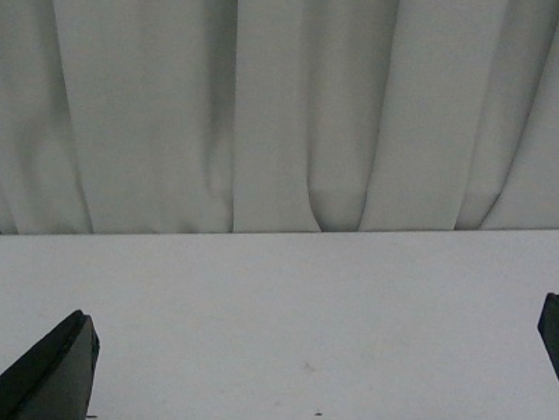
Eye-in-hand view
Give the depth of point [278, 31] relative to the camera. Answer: about 16.4 inches
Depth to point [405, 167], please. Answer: about 20.1 inches
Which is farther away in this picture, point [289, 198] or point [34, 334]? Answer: point [289, 198]
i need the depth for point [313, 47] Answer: about 17.3 inches
